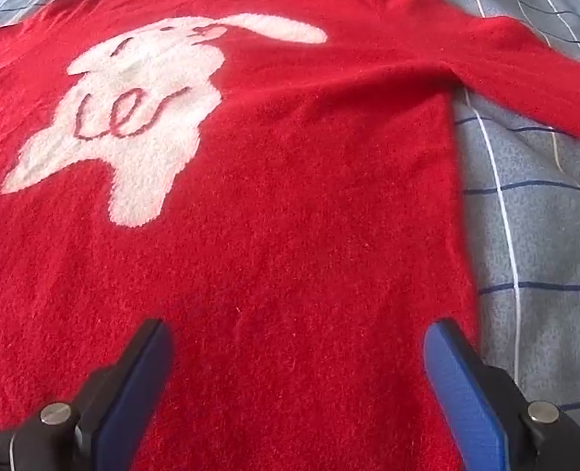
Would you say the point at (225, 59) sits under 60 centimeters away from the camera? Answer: yes
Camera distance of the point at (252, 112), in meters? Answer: 0.217 meters
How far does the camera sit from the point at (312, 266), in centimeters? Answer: 16.8 centimeters
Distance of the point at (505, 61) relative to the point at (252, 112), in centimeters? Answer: 18.4 centimeters
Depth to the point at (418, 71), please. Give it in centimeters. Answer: 23.1 centimeters
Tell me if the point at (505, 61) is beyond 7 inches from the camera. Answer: yes
